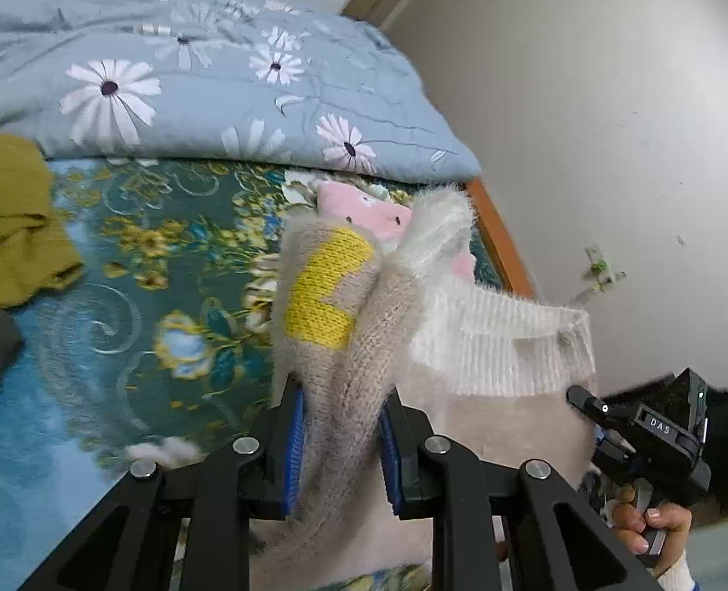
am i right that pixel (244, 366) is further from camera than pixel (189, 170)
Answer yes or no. No
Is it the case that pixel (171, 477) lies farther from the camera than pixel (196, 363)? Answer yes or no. No
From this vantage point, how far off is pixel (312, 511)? 4.2 inches
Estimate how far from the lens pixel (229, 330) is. 16.1 inches
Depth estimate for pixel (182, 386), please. 13.5 inches
